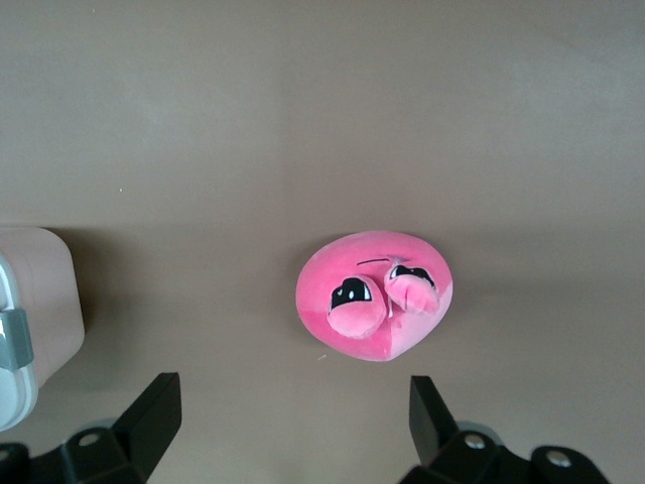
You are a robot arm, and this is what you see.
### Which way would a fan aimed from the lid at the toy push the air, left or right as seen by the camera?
right

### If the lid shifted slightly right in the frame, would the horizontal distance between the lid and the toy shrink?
yes

